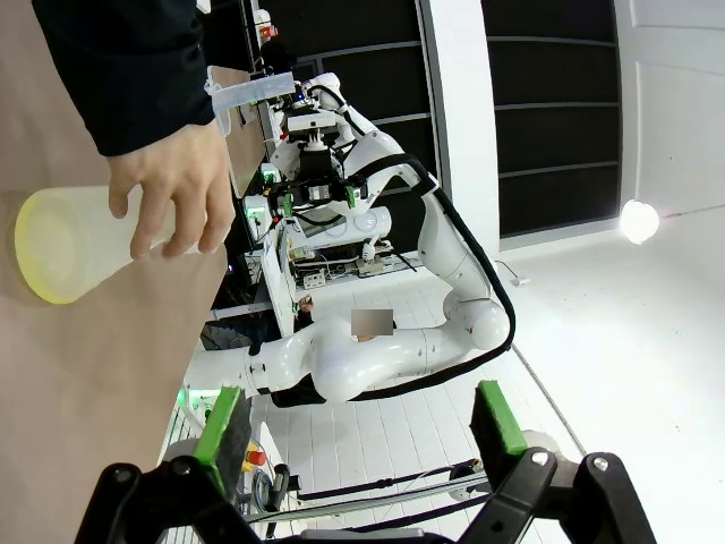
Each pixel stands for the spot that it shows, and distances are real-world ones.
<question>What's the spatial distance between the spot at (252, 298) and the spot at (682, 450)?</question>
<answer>approximately 3.20 m</answer>
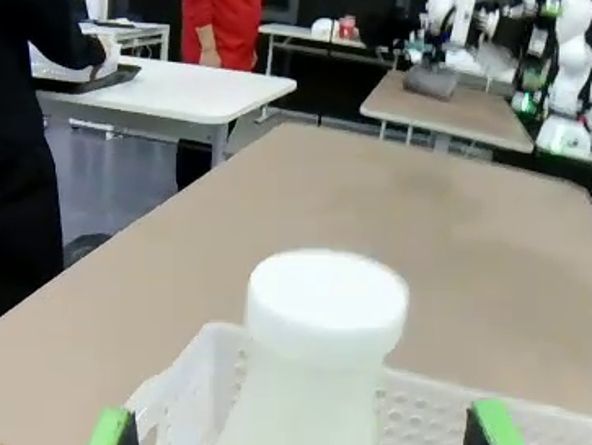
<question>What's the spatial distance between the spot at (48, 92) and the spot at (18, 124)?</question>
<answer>approximately 0.21 m</answer>
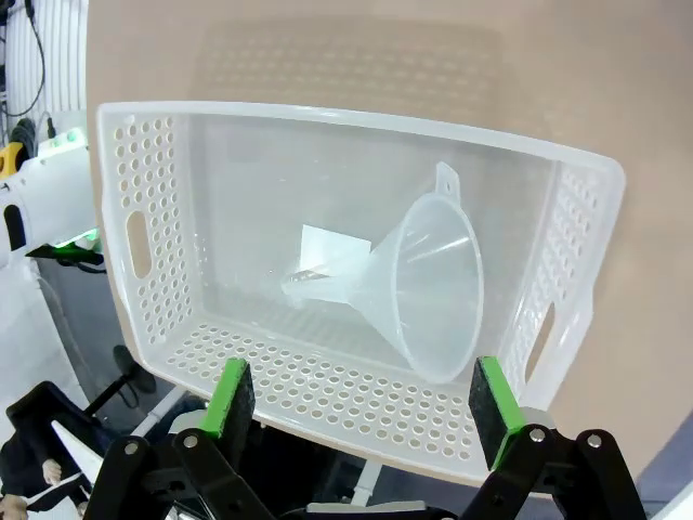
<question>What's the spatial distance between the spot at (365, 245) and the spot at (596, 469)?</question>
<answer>approximately 0.21 m</answer>
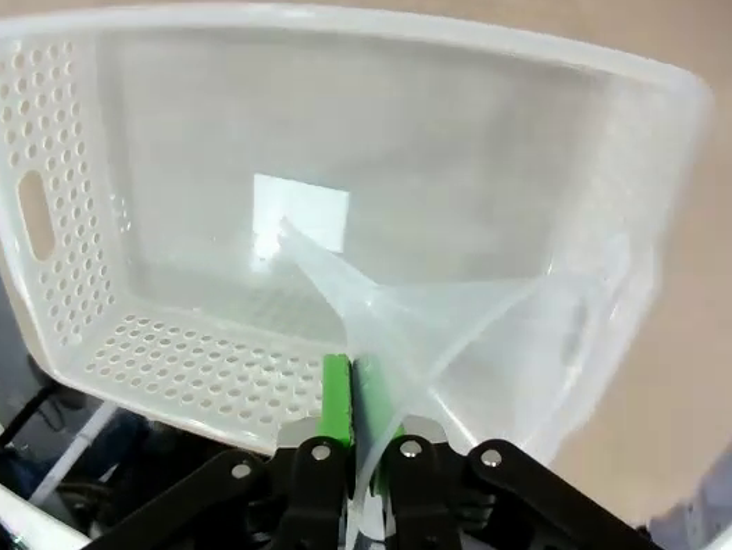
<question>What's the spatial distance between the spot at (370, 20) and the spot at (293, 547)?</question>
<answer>approximately 0.14 m</answer>
